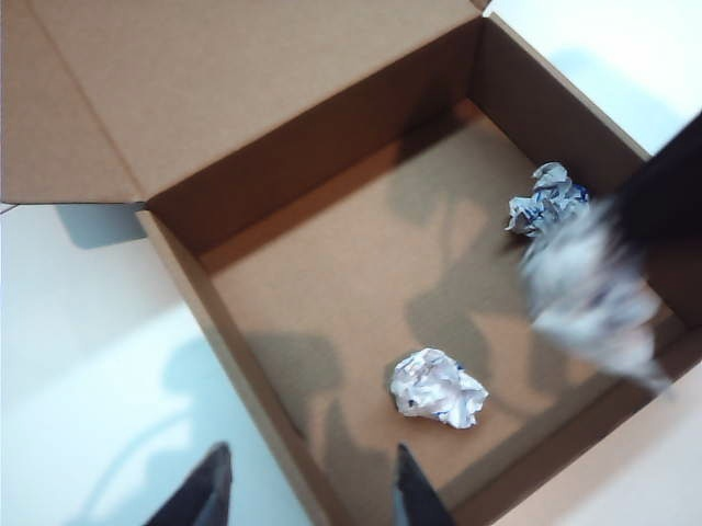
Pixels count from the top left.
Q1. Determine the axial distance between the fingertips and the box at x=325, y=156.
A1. 204 mm.

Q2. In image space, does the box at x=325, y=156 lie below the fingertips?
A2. No.

